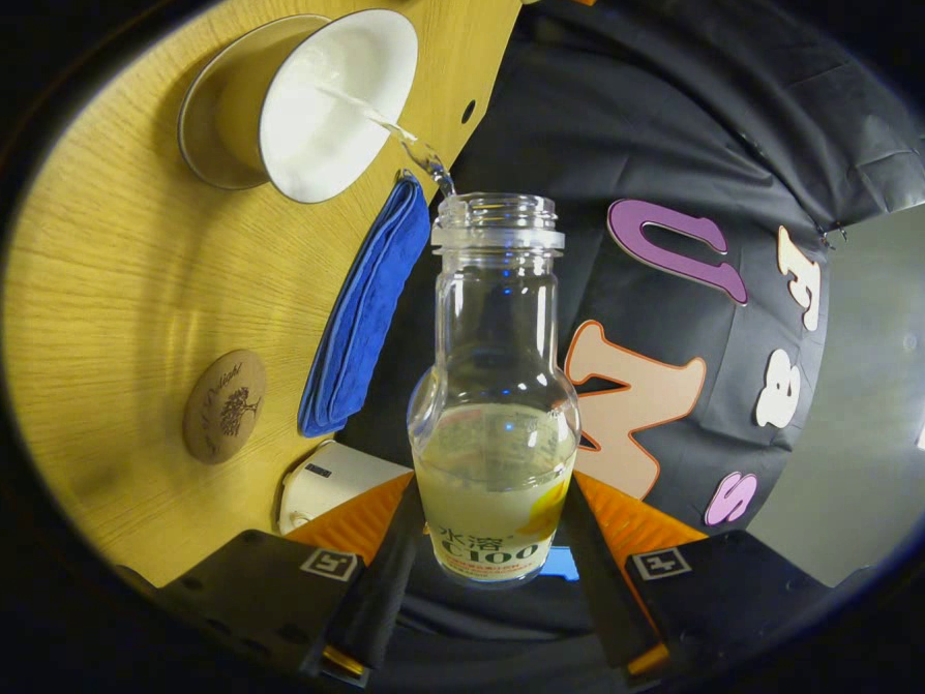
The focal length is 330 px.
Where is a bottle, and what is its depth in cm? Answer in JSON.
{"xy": [494, 405], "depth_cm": 9.6}
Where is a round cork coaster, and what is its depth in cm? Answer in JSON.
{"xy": [222, 411], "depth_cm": 16.6}
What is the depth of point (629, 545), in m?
0.076
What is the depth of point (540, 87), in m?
0.586
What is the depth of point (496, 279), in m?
0.093
